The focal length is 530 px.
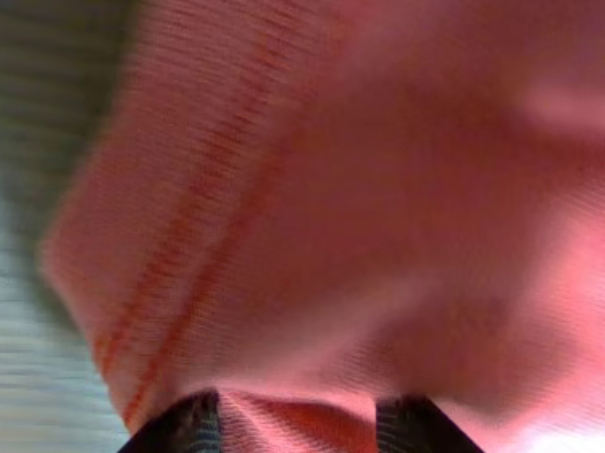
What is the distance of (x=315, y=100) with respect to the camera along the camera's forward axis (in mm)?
73

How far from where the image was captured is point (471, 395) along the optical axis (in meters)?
0.099

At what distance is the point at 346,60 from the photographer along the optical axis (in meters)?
0.072

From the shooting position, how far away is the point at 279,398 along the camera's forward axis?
0.092 meters

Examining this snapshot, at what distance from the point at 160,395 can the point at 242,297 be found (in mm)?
22

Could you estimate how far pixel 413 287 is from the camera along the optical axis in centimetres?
8.7

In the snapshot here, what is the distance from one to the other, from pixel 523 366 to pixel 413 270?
32 mm

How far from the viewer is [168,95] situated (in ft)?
0.229

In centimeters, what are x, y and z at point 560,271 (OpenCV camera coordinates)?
(4.5, 0.8, 9.1)

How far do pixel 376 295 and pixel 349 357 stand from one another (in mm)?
13

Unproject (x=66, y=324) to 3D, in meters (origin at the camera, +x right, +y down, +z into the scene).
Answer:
(-0.039, 0.016, 0.086)

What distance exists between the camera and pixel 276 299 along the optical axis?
8.3cm

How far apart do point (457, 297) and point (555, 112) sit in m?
0.033

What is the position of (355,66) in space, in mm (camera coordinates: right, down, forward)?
(7, -22, 72)

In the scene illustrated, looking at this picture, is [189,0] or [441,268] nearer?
[189,0]

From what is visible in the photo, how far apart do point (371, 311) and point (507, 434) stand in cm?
4.3

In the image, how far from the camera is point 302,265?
0.082 m

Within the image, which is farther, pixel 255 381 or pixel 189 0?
pixel 255 381

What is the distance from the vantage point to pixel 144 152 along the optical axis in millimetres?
73
